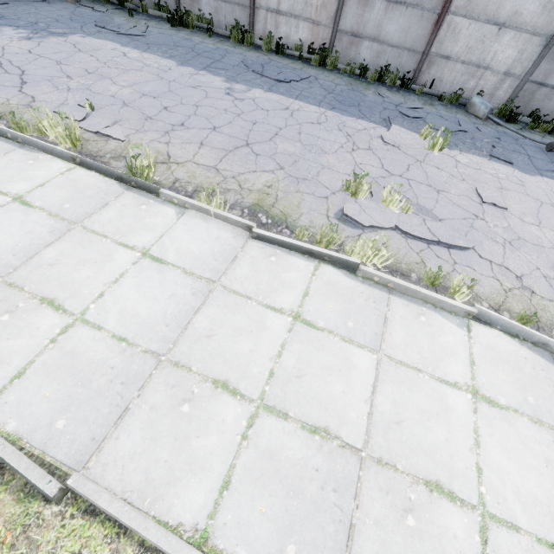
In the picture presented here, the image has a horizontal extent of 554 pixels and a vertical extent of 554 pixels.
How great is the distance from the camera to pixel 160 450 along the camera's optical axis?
86.8 inches

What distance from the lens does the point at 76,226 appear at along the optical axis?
3.53m

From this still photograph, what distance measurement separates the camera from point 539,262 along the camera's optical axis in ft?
14.5

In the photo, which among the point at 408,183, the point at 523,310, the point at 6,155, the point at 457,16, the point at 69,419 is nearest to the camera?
the point at 69,419

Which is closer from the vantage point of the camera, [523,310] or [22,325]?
[22,325]

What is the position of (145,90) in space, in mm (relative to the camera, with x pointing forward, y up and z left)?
(6324, 4259, 2994)

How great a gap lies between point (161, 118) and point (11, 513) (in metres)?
6.13

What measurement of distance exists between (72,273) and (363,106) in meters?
8.05

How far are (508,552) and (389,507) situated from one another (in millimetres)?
925

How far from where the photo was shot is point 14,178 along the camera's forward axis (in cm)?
391

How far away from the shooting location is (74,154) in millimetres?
4215

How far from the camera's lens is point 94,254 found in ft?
10.8

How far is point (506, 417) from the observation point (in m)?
2.77

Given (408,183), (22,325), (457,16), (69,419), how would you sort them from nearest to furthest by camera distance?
(69,419), (22,325), (408,183), (457,16)

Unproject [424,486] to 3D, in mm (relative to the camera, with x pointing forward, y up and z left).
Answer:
(2309, -1742, -1230)

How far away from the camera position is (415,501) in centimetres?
223

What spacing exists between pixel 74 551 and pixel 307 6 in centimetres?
1310

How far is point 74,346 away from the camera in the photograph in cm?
261

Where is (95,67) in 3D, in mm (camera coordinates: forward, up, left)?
(6746, 5112, 4417)

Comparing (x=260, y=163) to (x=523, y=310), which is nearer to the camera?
(x=523, y=310)

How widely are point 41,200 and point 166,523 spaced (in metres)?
4.06

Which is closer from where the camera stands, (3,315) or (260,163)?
(3,315)

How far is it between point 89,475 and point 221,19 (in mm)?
13673
